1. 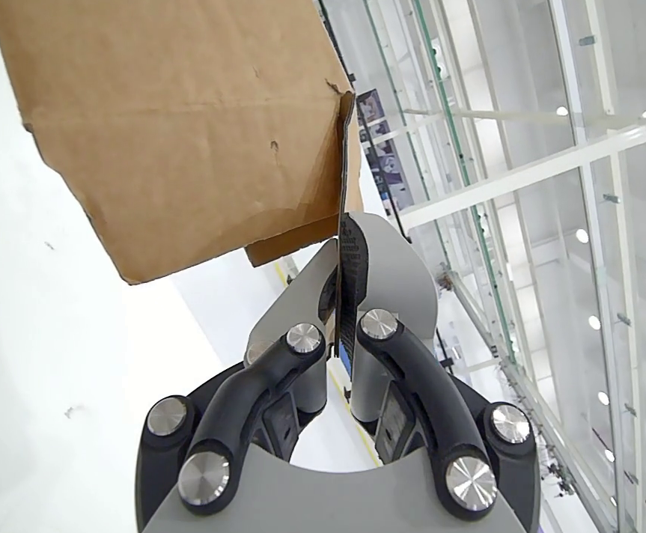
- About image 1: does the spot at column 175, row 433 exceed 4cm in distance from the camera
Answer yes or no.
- Yes.
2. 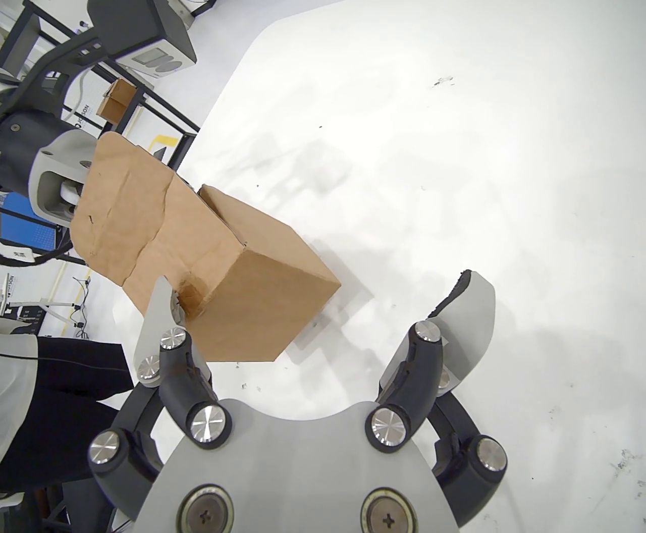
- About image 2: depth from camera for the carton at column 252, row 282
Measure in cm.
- The camera sees the carton at column 252, row 282 at a depth of 12cm.
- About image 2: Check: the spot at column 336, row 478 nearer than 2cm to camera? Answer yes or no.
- No.
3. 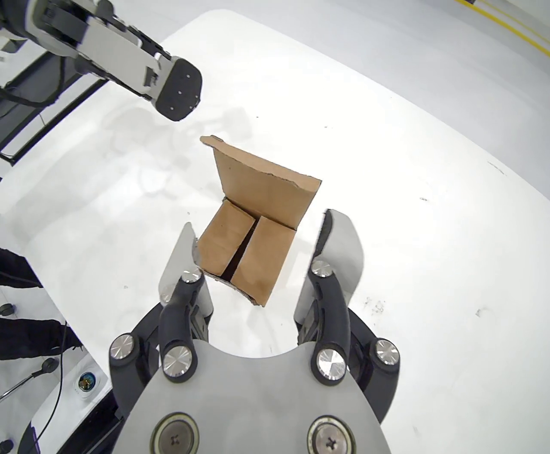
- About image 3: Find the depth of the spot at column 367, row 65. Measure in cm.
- The depth of the spot at column 367, row 65 is 120cm.
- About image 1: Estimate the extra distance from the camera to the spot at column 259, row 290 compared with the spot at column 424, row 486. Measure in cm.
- Measured from the camera, the spot at column 259, row 290 sits behind the spot at column 424, row 486 by 250cm.
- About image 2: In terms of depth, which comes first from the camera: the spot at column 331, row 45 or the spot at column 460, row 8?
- Between the spot at column 331, row 45 and the spot at column 460, row 8, the one closer to the camera is the spot at column 460, row 8.
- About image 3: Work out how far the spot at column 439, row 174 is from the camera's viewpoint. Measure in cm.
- Seen from the camera, the spot at column 439, row 174 lies at a depth of 29cm.
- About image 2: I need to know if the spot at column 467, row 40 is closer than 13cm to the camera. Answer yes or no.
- No.
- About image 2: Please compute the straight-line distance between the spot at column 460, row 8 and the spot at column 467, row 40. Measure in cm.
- From the spot at column 460, row 8 to the spot at column 467, row 40 it is 5cm.
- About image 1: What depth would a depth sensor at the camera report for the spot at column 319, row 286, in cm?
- In camera coordinates, the spot at column 319, row 286 has a depth of 11cm.
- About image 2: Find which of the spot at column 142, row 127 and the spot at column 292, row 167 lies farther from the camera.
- For the spot at column 142, row 127 versus the spot at column 292, row 167, the deeper object is the spot at column 142, row 127.
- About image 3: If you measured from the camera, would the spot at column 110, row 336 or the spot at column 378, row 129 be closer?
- Comparing the spot at column 110, row 336 and the spot at column 378, row 129, the smaller distance from the camera belongs to the spot at column 110, row 336.
